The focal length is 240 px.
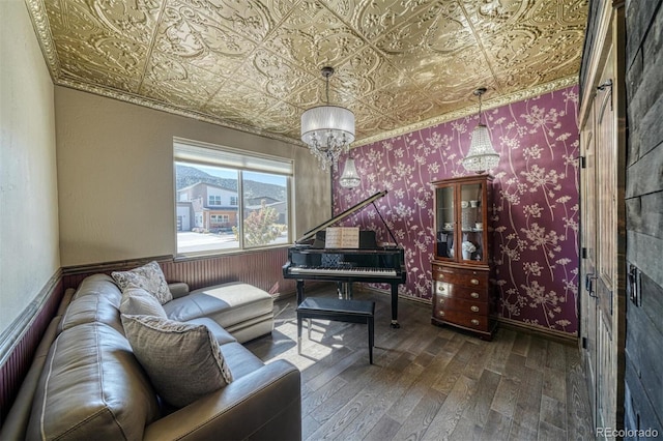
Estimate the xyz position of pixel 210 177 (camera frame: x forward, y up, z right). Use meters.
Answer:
(3.45, 0.61, -1.72)

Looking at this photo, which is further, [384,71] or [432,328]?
[432,328]

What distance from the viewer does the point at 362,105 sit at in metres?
3.02

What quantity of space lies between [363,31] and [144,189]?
284 centimetres

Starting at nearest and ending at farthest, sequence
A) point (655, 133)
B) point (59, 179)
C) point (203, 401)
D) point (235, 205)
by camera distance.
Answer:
point (655, 133)
point (203, 401)
point (59, 179)
point (235, 205)

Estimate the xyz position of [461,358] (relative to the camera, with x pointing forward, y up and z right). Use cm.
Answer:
(232, -133, 125)

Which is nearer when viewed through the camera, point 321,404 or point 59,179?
point 321,404

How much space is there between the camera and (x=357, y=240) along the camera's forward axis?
316 centimetres

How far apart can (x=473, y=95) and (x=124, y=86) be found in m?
3.82

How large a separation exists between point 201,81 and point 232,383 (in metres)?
2.70

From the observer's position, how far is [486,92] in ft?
8.98

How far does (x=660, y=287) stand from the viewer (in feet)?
2.08

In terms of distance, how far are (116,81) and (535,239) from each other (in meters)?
4.73

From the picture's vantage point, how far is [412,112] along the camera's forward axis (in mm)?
3242

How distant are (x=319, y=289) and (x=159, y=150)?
3180 mm

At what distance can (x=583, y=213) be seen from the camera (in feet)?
7.07

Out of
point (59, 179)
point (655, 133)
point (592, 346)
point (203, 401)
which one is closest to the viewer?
point (655, 133)

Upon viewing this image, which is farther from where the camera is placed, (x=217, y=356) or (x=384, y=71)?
(x=384, y=71)

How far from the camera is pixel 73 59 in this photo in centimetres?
208

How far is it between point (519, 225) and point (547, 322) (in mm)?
1083

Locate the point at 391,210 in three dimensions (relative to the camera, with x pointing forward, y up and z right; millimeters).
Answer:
(4020, 163, 989)

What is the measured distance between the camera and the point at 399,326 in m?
2.98

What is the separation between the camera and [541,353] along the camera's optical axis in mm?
2369
